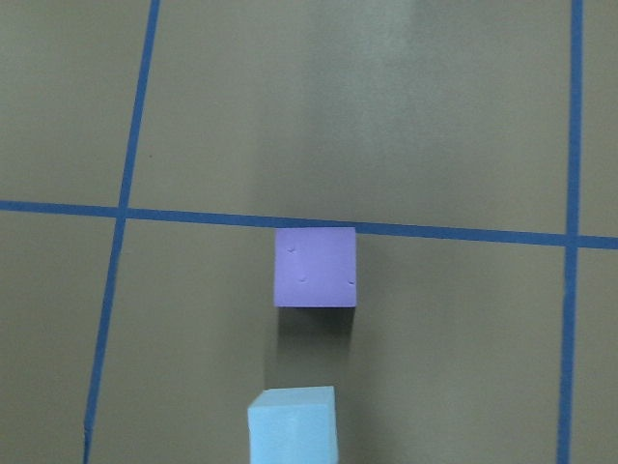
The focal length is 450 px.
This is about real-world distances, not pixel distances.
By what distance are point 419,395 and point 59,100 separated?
1.477ft

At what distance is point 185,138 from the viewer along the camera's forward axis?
1.426 feet

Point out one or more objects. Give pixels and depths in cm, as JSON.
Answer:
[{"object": "purple block", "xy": [315, 265], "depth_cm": 34.5}]

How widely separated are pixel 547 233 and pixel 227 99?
32.4 centimetres

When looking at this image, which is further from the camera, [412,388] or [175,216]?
[175,216]

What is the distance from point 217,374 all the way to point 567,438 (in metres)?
0.311

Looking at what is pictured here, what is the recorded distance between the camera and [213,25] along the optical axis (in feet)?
1.461

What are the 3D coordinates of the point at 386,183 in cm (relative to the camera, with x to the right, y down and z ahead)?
(7.2, -4.4, 41.5)

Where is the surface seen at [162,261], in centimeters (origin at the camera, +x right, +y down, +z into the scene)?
(-13.9, 3.0, 42.4)

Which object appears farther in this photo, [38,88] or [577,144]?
[38,88]

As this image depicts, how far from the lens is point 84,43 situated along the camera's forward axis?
0.454 m

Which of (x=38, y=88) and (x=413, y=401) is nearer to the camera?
(x=413, y=401)

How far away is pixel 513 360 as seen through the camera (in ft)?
1.283

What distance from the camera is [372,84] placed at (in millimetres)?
425

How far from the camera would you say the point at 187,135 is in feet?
1.427

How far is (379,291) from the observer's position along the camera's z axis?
406mm

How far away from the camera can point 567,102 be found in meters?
0.408

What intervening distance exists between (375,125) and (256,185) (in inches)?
4.96
